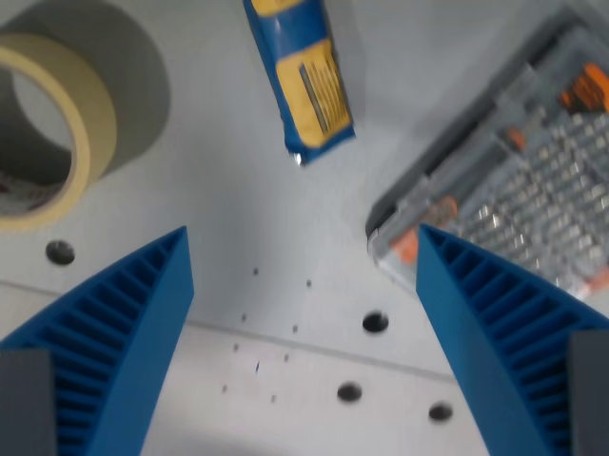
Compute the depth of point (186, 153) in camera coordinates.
34.1 centimeters

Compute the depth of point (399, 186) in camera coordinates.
35.2 centimeters

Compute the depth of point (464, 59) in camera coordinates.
32.3 centimeters

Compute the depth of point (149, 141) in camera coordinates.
33.7 centimeters

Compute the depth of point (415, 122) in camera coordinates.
33.6 centimeters

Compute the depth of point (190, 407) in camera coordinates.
41.6 centimeters

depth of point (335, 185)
35.1 centimeters

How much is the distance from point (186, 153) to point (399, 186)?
12.9 centimeters

